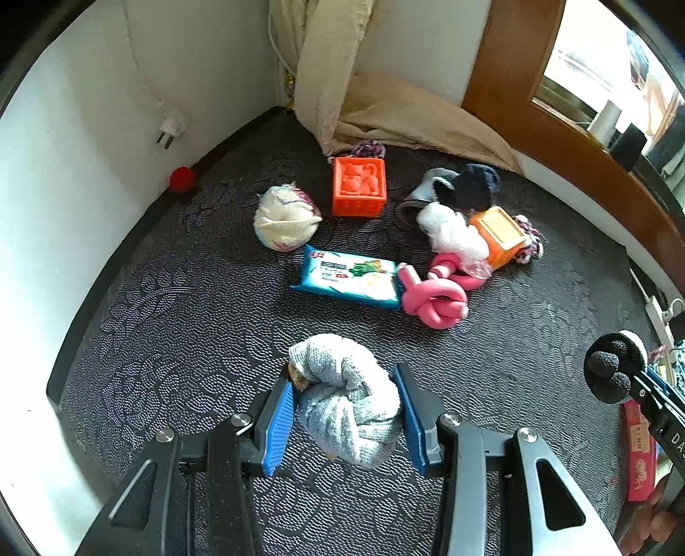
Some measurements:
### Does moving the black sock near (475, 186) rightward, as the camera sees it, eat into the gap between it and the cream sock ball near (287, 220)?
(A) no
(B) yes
A

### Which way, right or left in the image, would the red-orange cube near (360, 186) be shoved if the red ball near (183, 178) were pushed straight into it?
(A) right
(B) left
A

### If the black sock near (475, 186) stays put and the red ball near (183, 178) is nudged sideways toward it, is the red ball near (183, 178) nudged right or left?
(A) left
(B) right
B

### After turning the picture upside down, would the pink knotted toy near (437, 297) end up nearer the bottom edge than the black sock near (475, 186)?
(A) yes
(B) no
B

